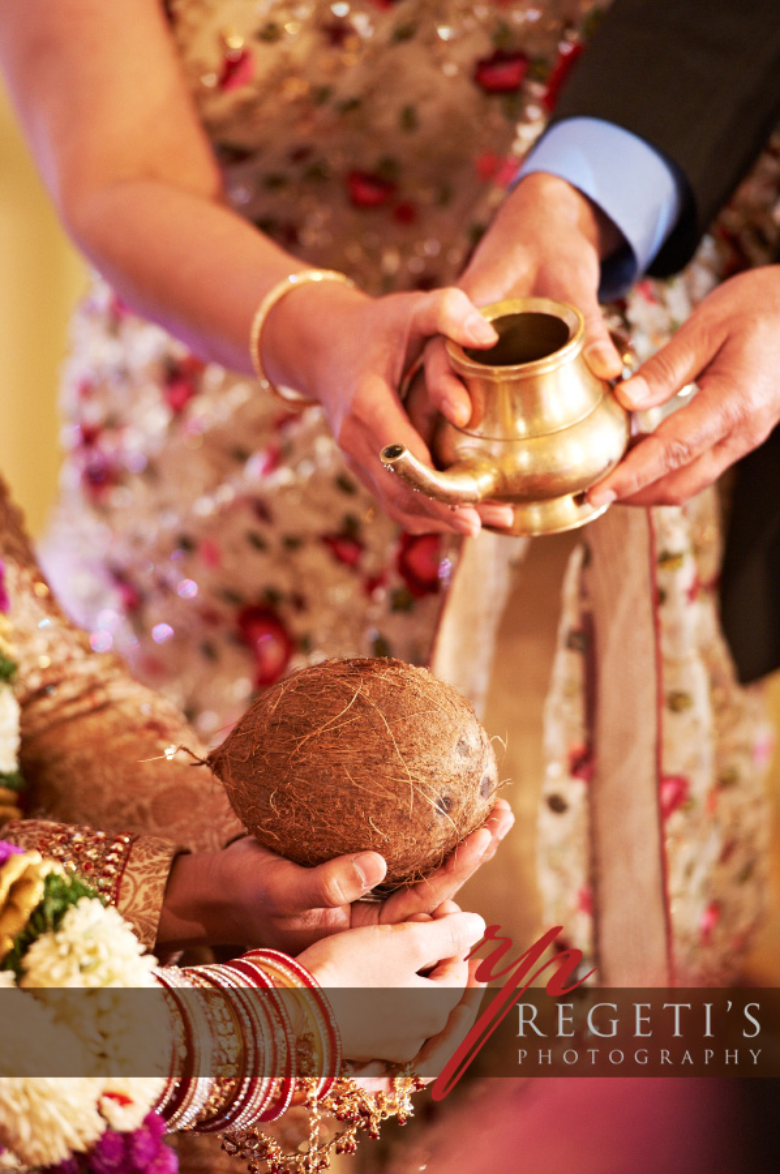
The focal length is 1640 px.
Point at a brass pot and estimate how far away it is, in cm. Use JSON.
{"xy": [525, 423], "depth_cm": 69.0}
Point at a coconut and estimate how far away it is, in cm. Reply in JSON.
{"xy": [360, 766], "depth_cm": 61.3}
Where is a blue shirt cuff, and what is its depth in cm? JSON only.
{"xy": [615, 189], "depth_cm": 82.5}
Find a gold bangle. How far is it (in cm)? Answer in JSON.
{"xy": [262, 318], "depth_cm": 85.1}
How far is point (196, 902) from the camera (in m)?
0.68
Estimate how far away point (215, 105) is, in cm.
101.7
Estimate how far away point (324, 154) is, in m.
1.06
